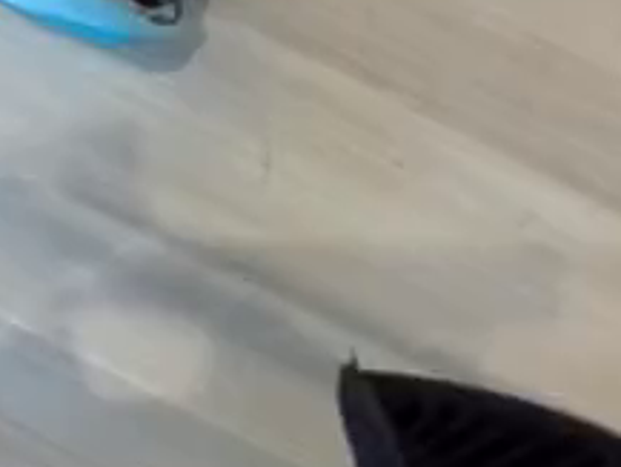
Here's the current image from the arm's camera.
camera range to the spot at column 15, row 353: 15.7 inches
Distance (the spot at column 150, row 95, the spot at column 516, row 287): 6.4 inches
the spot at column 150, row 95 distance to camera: 16.0 inches
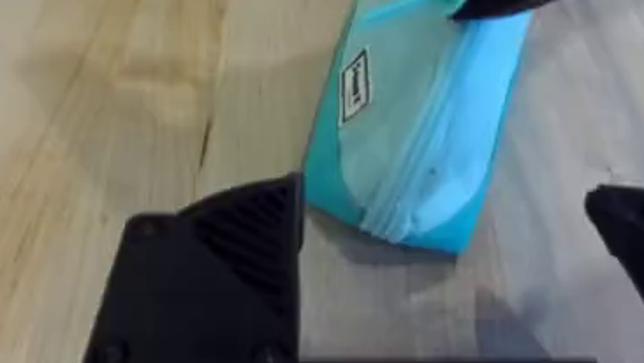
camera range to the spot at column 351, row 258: 10.7 inches
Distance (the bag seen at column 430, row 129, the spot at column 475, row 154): 1.1 inches
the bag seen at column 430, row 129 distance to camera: 8.9 inches
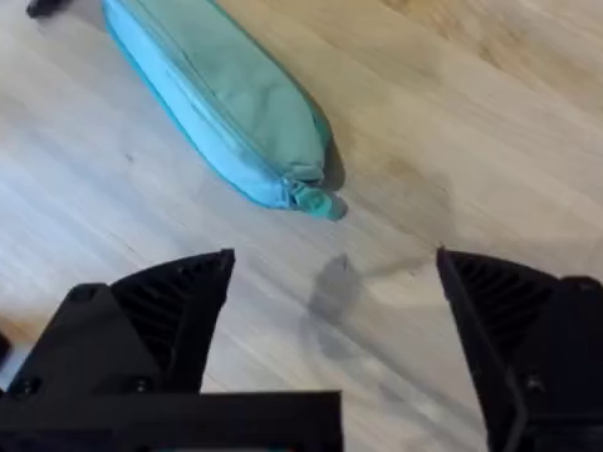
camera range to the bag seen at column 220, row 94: 11.1 inches
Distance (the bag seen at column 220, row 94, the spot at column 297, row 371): 8.3 inches
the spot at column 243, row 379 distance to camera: 14.5 inches
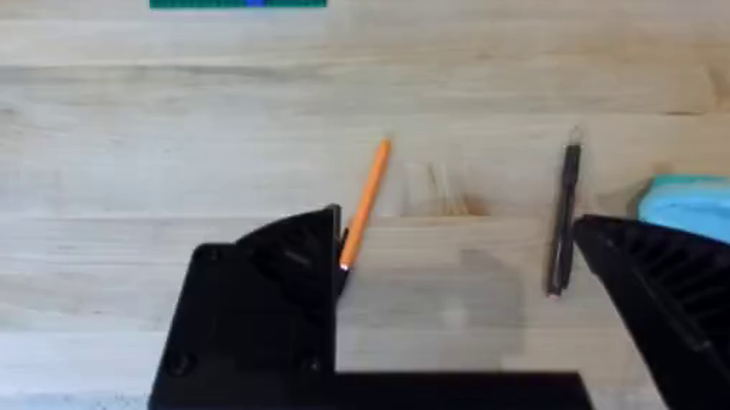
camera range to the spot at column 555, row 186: 18.0 inches
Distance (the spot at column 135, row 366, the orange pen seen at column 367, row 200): 8.9 inches
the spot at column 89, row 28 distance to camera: 18.5 inches
